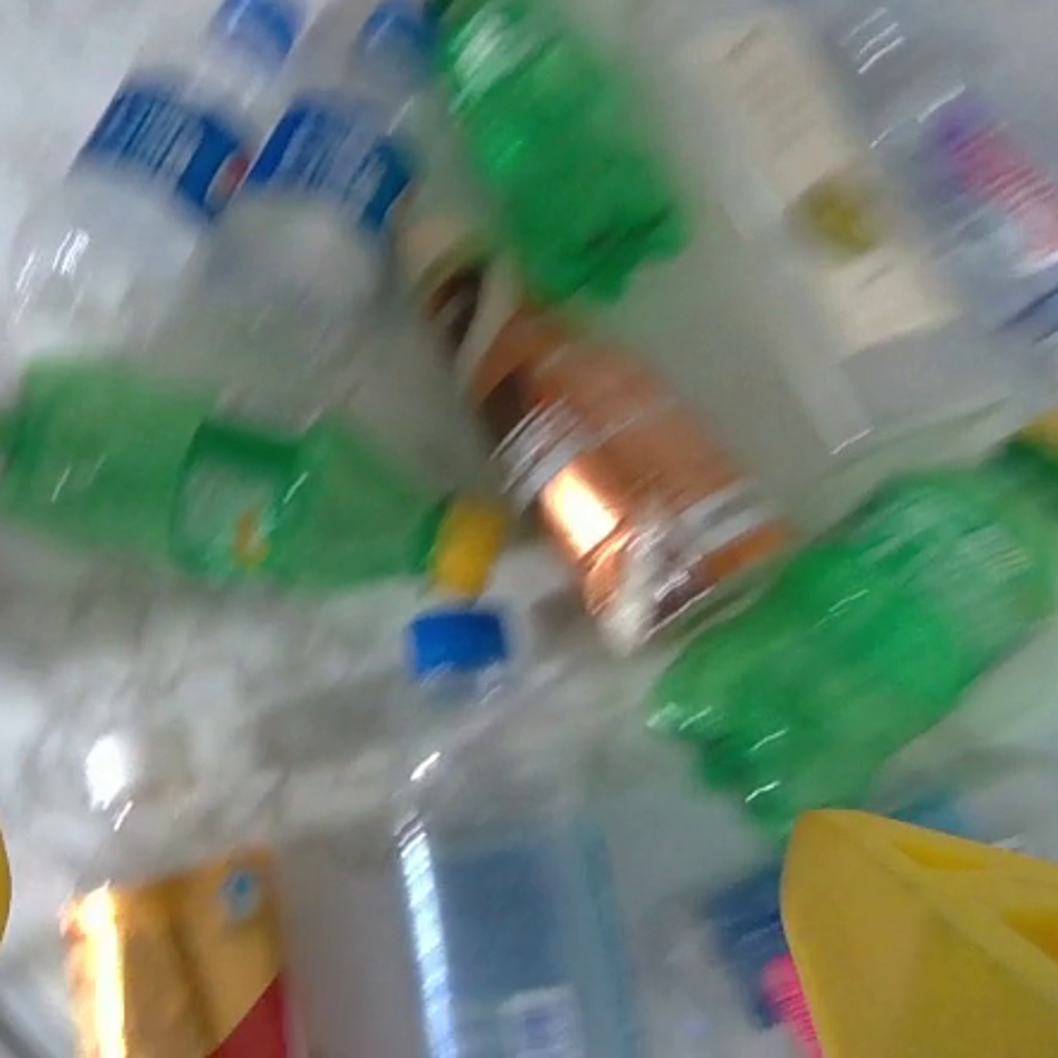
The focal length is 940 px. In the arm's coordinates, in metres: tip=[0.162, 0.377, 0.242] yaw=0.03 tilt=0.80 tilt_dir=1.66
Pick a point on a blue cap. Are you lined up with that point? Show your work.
Blue cap: pixel (261, 13)
Where the gripper would land if it went straight down: (433, 857)
Error right in the picture ~ -0.064 m
Error up in the picture ~ 0.299 m
Picture right, in the arm's axes = (cos(yaw), sin(yaw)) = (cos(0.03), sin(0.03)) = (1.000, 0.030)
Picture up, in the arm's axes = (-sin(yaw), cos(yaw)) = (-0.030, 1.000)
Move = error right * picture right + error up * picture up = -0.064 * (1.000, 0.030) + 0.299 * (-0.030, 1.000) = (-0.073, 0.297) m
Goal = tip + move = (0.162, 0.377) + (-0.073, 0.297) = (0.089, 0.674) m
Distance to move = sqrt((-0.073)**2 + 0.297**2) = 0.306 m
Lined up (within 0.02 m)? 0.306 >= 0.02, so no
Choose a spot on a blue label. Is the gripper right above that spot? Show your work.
Blue label: pixel (161, 137)
Where the gripper would land if it went straight down: (433, 857)
Error right in the picture ~ -0.089 m
Error up in the picture ~ 0.225 m
Picture right, in the arm's axes = (cos(yaw), sin(yaw)) = (cos(0.03), sin(0.03)) = (1.000, 0.030)
Picture up, in the arm's axes = (-sin(yaw), cos(yaw)) = (-0.030, 1.000)
Move = error right * picture right + error up * picture up = -0.089 * (1.000, 0.030) + 0.225 * (-0.030, 1.000) = (-0.096, 0.222) m
Goal = tip + move = (0.162, 0.377) + (-0.096, 0.222) = (0.066, 0.599) m
Distance to move = sqrt((-0.096)**2 + 0.222**2) = 0.242 m
Lined up (within 0.02 m)? 0.242 >= 0.02, so no
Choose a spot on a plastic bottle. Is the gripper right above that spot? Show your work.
Plastic bottle: pixel (935, 579)
Where the gripper would land if it went straight down: (433, 857)
Error right in the picture ~ 0.136 m
Error up in the picture ~ 0.072 m
Picture right, in the arm's axes = (cos(yaw), sin(yaw)) = (cos(0.03), sin(0.03)) = (1.000, 0.030)
Picture up, in the arm's axes = (-sin(yaw), cos(yaw)) = (-0.030, 1.000)
Move = error right * picture right + error up * picture up = 0.136 * (1.000, 0.030) + 0.072 * (-0.030, 1.000) = (0.134, 0.076) m
Goal = tip + move = (0.162, 0.377) + (0.134, 0.076) = (0.296, 0.453) m
Distance to move = sqrt(0.134**2 + 0.076**2) = 0.154 m
Lined up (within 0.02 m)? 0.154 >= 0.02, so no
